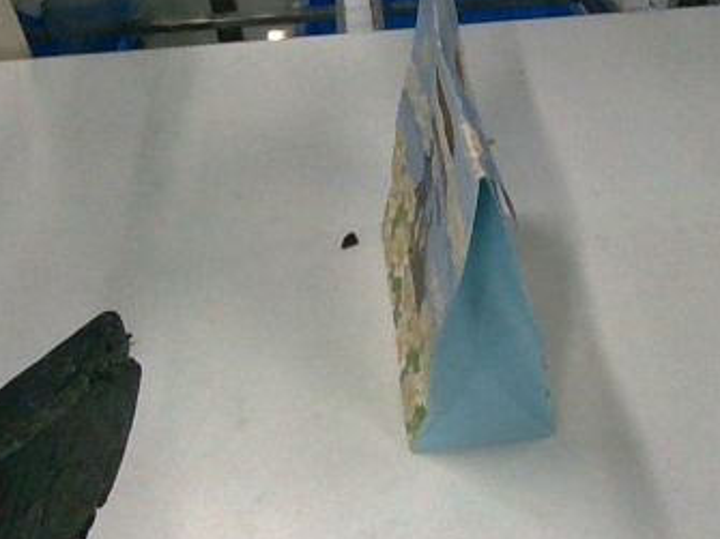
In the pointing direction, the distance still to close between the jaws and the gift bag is 5.8 in.
